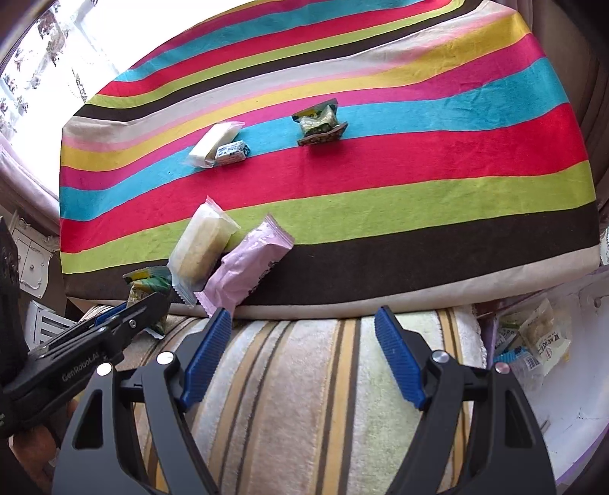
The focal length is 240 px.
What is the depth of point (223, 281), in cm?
15.4
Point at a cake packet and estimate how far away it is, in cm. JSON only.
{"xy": [244, 267], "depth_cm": 15.5}
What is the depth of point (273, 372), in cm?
11.3
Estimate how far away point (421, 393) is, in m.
0.060
